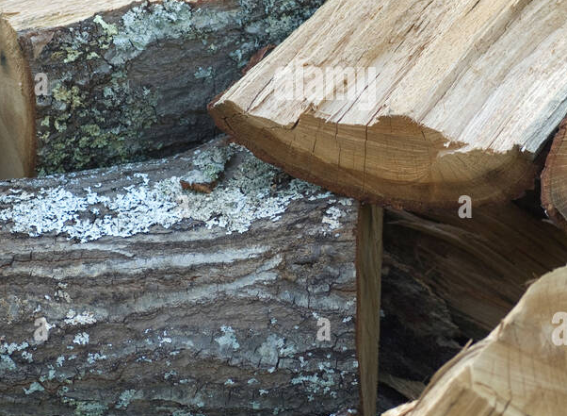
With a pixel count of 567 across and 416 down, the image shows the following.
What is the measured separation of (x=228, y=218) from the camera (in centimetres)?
438

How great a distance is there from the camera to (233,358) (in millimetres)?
4278

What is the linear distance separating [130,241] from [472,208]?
681 millimetres

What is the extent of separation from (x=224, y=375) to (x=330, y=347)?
0.70 ft

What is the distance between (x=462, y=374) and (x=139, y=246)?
1256mm

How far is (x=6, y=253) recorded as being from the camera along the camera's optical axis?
4298 millimetres

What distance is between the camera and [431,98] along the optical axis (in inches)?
164

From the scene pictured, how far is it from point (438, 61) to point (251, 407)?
78cm

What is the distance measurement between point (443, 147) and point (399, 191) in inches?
9.4

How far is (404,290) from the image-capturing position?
515 centimetres

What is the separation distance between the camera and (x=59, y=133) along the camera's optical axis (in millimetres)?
4738

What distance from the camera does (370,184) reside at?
4.32 meters

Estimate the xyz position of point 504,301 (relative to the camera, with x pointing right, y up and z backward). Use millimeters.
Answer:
(504, -213, -4967)

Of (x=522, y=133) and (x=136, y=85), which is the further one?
(x=136, y=85)

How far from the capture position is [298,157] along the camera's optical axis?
4.37 meters

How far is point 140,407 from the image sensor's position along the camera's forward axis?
14.2ft

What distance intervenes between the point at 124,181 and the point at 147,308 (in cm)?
37

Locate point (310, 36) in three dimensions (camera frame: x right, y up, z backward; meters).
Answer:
(0.06, 0.36, -4.54)

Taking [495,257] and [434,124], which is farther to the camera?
[495,257]

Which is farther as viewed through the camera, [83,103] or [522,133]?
[83,103]

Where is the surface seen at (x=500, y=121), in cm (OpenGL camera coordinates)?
(41, 16, -410)
